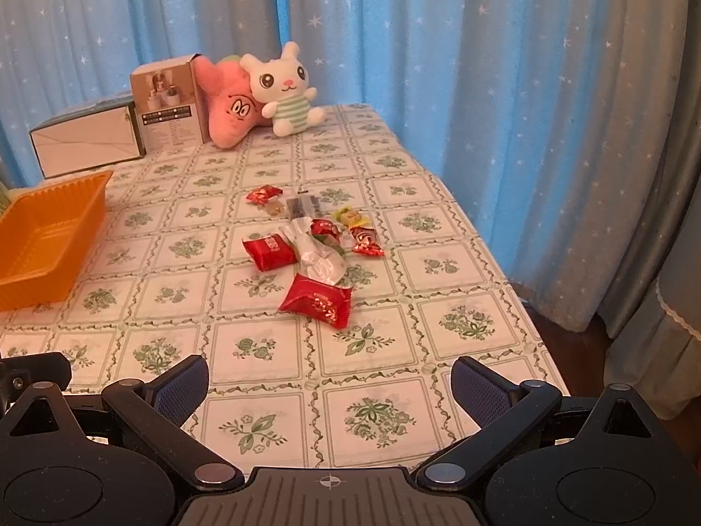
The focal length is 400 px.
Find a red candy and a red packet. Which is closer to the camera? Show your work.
Red candy: at (261, 195), depth ~ 56.2 cm
Red packet: at (308, 297), depth ~ 37.1 cm
Depths: 37.1 < 56.2
Closer to the camera: red packet
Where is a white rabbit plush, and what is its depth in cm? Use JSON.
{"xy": [279, 81], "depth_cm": 70.1}
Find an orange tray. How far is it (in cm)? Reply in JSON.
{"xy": [28, 261], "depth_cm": 50.1}
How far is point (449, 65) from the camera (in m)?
0.88
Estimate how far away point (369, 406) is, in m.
0.31
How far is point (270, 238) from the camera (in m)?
0.45
